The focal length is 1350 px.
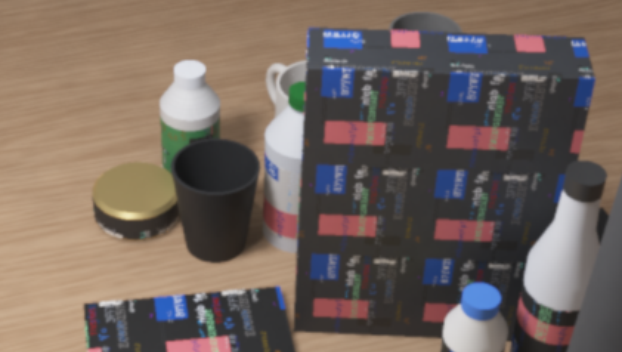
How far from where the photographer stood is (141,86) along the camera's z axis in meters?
1.48

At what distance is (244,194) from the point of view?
3.982 feet

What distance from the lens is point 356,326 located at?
1.20 metres

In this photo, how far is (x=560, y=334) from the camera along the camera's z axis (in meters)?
1.09

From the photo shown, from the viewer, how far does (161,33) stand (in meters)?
1.57

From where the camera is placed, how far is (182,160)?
1249mm

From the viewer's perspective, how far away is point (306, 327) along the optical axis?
47.15 inches

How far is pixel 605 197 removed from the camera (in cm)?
136.8

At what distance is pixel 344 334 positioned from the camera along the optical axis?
1.20m
